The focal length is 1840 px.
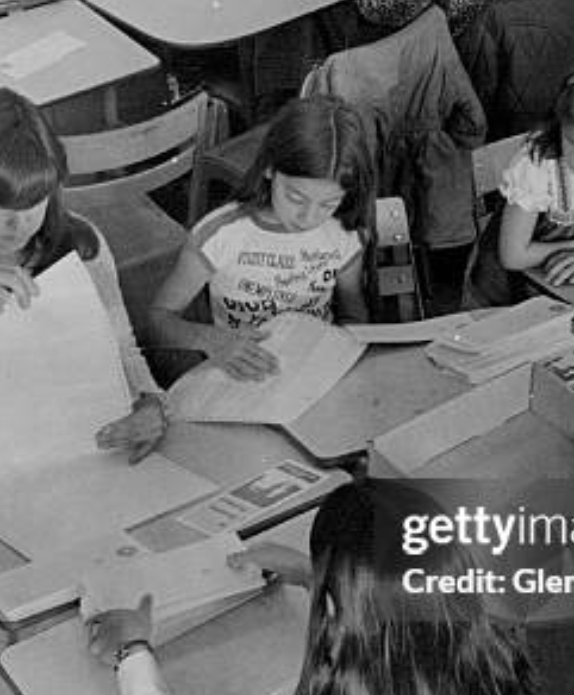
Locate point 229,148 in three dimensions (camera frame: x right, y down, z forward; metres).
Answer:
(-0.11, -0.40, 3.71)

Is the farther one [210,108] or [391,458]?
[210,108]

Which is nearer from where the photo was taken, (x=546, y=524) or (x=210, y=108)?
(x=546, y=524)

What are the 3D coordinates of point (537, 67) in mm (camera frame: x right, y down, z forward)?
(480, -538, 3514)

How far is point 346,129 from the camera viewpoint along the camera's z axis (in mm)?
2779

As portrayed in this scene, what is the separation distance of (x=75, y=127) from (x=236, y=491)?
210 cm

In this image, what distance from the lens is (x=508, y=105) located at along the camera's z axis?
356 centimetres

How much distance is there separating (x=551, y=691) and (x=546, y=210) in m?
0.98

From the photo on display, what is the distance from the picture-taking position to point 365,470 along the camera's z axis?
2.43 metres

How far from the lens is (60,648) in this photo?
84.0 inches

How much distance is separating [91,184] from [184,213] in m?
0.83

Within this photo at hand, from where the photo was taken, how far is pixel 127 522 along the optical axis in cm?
233

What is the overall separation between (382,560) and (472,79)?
78.8 inches

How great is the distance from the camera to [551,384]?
96.1 inches

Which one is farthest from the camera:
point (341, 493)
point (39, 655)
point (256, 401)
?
point (256, 401)

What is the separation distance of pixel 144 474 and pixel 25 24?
1686 millimetres

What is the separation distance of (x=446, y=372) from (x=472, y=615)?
35.0 inches

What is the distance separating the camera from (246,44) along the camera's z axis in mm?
4170

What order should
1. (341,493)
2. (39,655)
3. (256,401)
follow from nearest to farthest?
(341,493), (39,655), (256,401)

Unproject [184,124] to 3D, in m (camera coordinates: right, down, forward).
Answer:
(-0.18, -0.40, 3.30)

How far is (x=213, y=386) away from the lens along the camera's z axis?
2.58 metres

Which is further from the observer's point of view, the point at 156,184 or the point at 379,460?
the point at 156,184

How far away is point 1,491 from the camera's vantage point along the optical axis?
2.39 m
